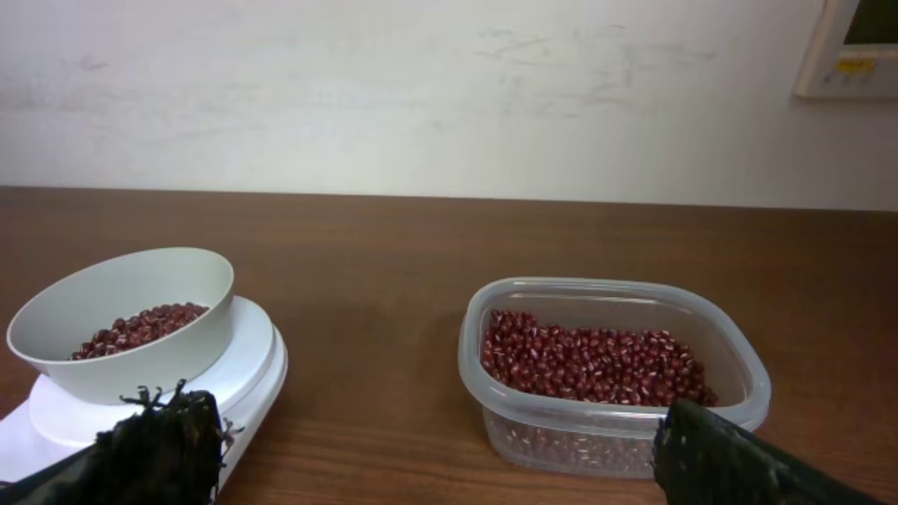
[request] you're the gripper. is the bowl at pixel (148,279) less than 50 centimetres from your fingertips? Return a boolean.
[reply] True
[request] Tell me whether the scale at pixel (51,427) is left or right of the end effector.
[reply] left
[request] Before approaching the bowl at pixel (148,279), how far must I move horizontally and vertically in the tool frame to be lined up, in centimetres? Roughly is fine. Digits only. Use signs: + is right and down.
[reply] (-22, 8)
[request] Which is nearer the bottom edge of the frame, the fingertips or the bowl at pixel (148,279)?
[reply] The fingertips
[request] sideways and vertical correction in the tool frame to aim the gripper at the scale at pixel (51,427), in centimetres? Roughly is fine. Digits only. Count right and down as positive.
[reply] (-23, 13)
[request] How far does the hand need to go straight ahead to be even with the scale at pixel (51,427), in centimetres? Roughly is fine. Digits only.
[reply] 12
